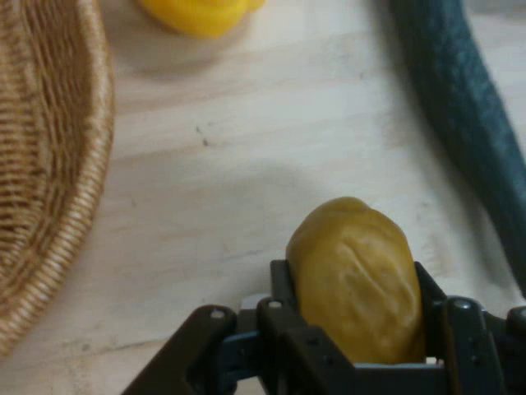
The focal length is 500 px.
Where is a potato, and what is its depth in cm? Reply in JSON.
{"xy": [357, 275], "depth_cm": 15.4}
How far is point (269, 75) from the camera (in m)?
0.279
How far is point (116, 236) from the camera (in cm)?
25.5
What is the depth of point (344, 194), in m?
0.266
